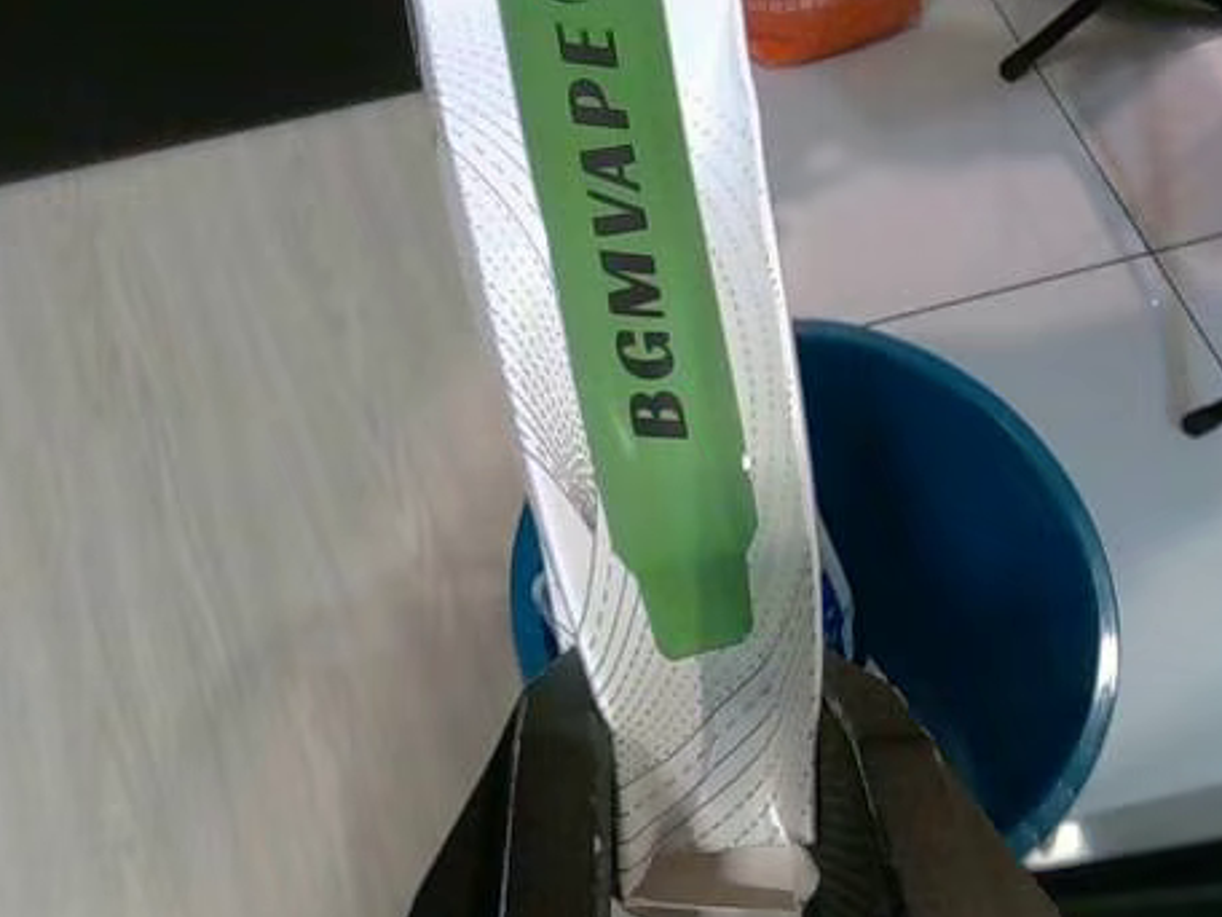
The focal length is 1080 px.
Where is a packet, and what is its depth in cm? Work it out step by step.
Location: (582, 30)
Endpoints: (514, 436), (798, 392)
Size in the image = √((798 − 514)² + (436 − 392)²) = 287 px
Actual size ≈ 2.5 cm
Distance from the camera = focal length × actual size ÷ size in the image = 1080 × 2.5 ÷ 287 = 9.4 cm
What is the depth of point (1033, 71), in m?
1.073
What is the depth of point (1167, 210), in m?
1.036
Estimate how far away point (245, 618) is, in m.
0.753
